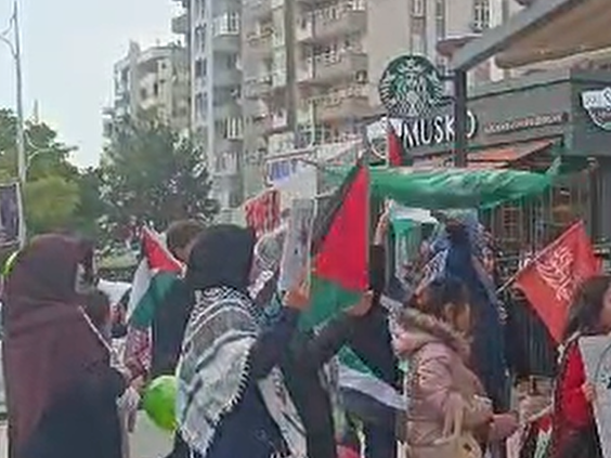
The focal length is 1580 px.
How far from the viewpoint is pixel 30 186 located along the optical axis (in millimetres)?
50456

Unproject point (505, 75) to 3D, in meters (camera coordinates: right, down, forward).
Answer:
(5.59, -4.30, 43.72)

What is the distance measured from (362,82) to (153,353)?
67450 millimetres

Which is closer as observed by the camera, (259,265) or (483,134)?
(259,265)

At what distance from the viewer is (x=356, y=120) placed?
73654 millimetres

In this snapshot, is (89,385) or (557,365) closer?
(89,385)

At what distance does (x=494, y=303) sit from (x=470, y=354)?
0.86 meters

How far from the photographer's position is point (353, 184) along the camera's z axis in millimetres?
6839

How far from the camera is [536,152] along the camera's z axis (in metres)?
25.3

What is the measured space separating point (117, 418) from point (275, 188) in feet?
9.73

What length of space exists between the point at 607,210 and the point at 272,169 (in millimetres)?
8786

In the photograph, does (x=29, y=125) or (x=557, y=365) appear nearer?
(x=557, y=365)

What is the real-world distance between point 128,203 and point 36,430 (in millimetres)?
59008

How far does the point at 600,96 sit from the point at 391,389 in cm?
1734

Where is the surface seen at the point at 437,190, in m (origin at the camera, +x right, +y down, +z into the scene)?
(0.90, -0.27, 10.74)

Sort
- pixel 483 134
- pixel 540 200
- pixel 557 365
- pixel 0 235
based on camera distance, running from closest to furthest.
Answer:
pixel 557 365 → pixel 0 235 → pixel 540 200 → pixel 483 134

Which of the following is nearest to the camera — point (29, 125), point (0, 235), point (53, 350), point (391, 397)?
point (53, 350)

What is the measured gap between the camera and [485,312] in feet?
27.1

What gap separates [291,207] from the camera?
6.53 meters

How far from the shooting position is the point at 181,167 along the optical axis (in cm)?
6638

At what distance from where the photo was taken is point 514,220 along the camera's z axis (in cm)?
2405

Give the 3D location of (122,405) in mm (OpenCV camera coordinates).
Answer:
(-738, 716, 6517)

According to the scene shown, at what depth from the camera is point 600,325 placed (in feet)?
22.6
